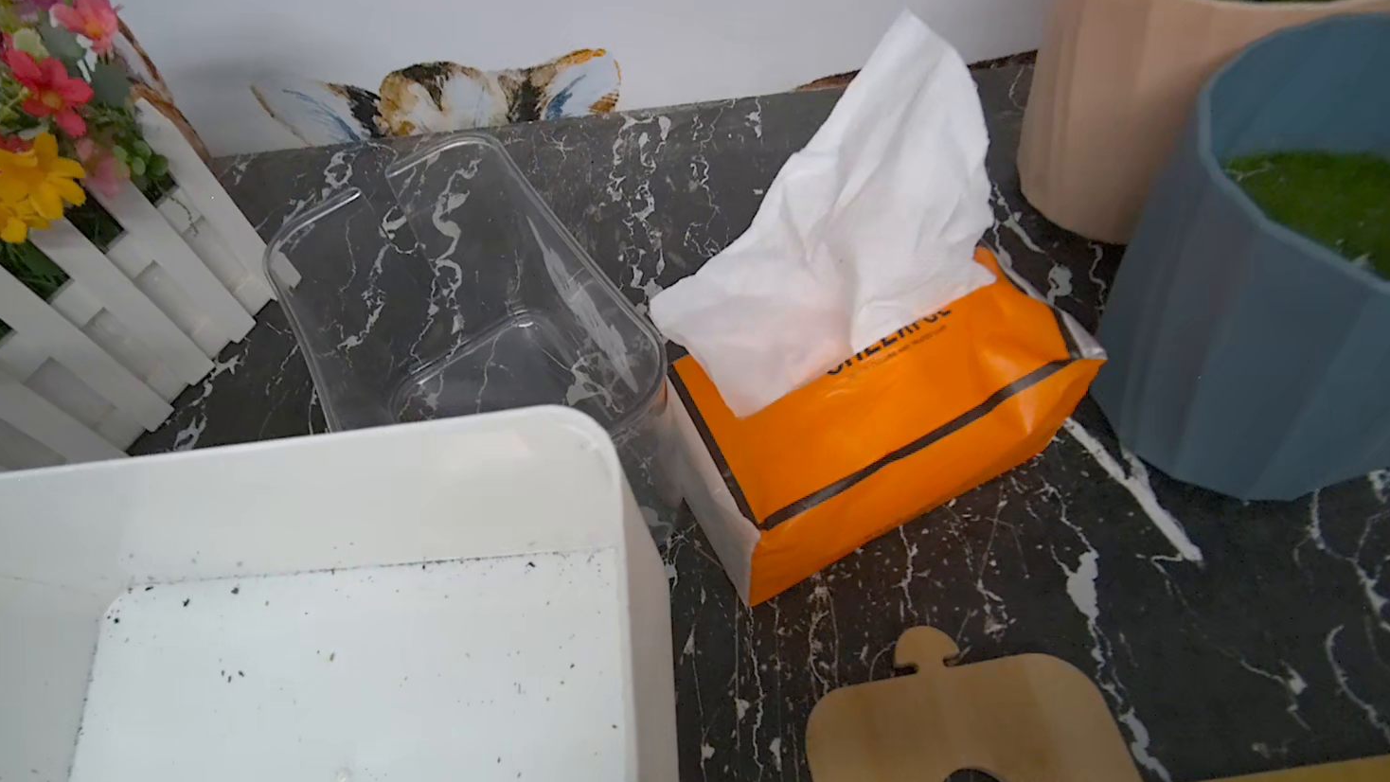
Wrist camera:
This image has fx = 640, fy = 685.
Stitching this image onto the left end of a panorama, would the orange pack sit nearer the stitch line than the far edge?
(A) no
(B) yes
=> B
If a curtain were drawn across the photo starting from the left edge, would the orange pack be hidden before the centre is?
(A) yes
(B) no
=> B
